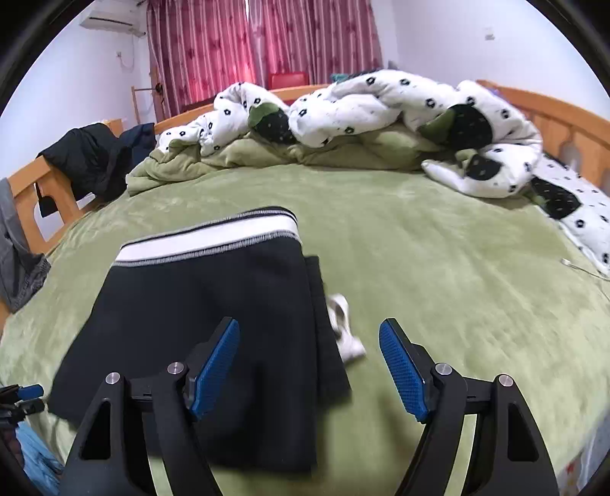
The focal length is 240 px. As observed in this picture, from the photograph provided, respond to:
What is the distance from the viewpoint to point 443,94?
0.401m

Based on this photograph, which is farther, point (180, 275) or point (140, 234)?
point (140, 234)

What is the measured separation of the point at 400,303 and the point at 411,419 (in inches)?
4.99

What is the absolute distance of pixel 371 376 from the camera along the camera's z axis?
181 mm

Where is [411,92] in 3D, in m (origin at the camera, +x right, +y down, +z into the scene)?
(0.245, -0.401, 0.418)

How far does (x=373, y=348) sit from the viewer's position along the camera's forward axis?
0.666 ft

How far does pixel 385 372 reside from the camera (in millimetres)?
181

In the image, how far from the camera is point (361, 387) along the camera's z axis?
0.573ft

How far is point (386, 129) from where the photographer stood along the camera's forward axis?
52.8cm

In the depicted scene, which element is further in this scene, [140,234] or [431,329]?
[140,234]

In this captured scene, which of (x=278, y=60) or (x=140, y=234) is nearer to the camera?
(x=140, y=234)

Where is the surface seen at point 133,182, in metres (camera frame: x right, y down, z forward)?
(-0.733, -0.324, 0.740)

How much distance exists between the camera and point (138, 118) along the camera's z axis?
5.040 ft

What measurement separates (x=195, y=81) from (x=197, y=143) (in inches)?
73.32

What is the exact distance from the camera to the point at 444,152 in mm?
512

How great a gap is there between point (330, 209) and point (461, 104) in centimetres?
42.8

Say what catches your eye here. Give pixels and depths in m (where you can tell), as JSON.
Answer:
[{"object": "white striped waistband", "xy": [213, 240]}, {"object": "green plush bed", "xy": [438, 267], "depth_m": 0.277}]

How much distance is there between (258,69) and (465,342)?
2496mm
